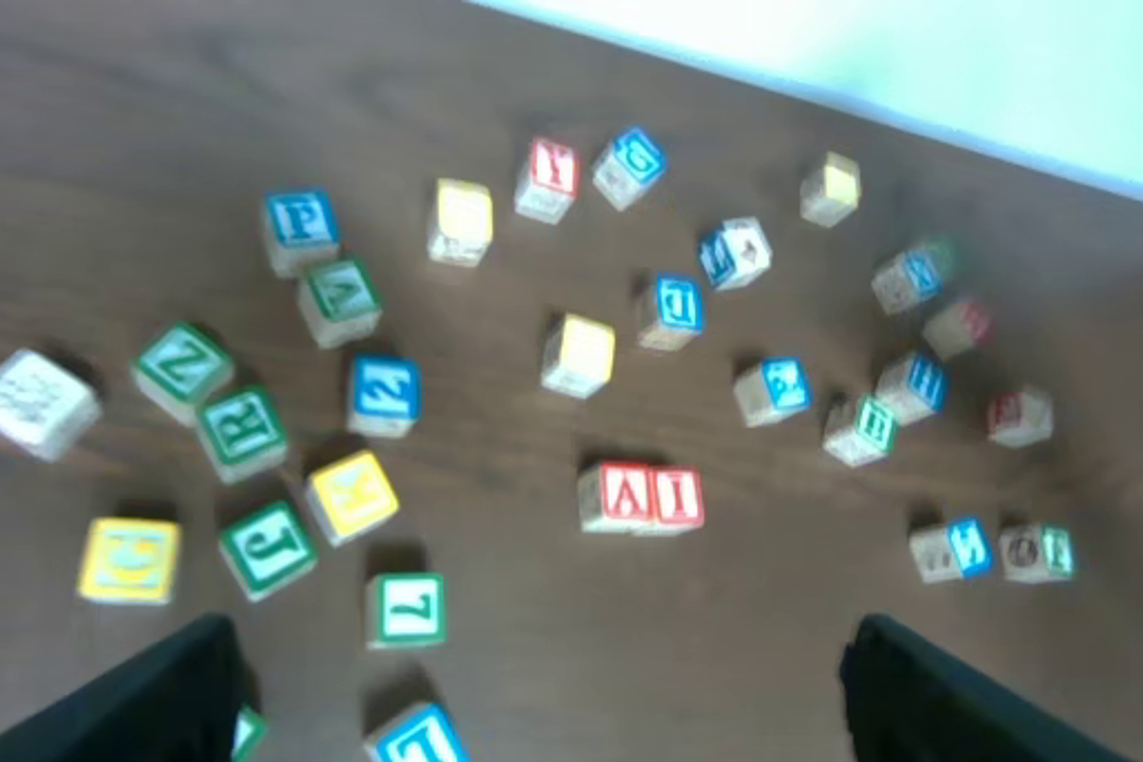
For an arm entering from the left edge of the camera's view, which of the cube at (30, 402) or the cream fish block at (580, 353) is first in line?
The cube
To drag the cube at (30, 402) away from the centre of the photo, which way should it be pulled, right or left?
Left
